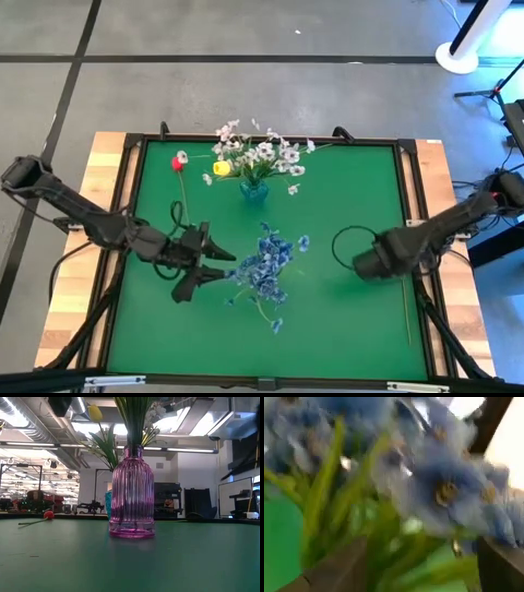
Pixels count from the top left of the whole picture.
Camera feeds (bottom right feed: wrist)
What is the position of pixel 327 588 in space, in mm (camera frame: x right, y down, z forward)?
(-14, 20, 69)

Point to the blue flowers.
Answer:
(403, 462)

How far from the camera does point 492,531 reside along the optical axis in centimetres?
11.0

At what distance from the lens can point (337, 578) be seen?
0.240 ft

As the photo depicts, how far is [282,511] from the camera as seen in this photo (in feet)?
1.835

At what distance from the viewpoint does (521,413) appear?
8.394ft

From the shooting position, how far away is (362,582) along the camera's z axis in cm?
9.3

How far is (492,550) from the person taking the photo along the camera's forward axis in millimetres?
93

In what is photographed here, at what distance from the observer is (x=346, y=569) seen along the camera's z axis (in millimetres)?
78

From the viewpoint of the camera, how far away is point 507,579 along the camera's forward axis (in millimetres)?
84
